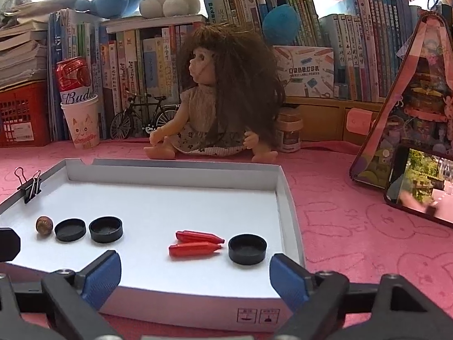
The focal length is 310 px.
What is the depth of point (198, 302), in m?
0.178
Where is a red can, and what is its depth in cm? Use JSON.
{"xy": [73, 72], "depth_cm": 51.7}
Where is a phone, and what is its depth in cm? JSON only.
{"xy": [445, 190], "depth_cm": 27.7}
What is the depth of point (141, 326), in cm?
19.3
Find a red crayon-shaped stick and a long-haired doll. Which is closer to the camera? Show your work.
Red crayon-shaped stick: pixel (186, 236), depth ≈ 27.9 cm
Long-haired doll: pixel (232, 96), depth ≈ 44.7 cm
Compare the depths: 27.9 < 44.7
Closer: red crayon-shaped stick
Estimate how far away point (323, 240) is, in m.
0.279
